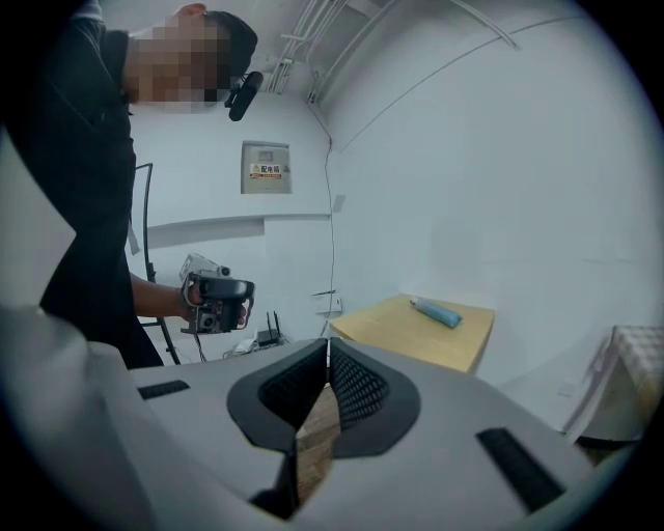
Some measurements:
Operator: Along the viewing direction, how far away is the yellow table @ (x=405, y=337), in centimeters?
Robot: 55.5 cm
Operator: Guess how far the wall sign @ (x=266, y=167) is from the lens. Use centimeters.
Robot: 130.0 cm
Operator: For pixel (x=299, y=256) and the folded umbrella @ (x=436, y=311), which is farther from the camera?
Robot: pixel (x=299, y=256)
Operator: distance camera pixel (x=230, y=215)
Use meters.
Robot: 1.137 m
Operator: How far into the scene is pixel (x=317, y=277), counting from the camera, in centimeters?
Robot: 157.4 cm
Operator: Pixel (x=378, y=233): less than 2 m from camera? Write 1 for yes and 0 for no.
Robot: 1
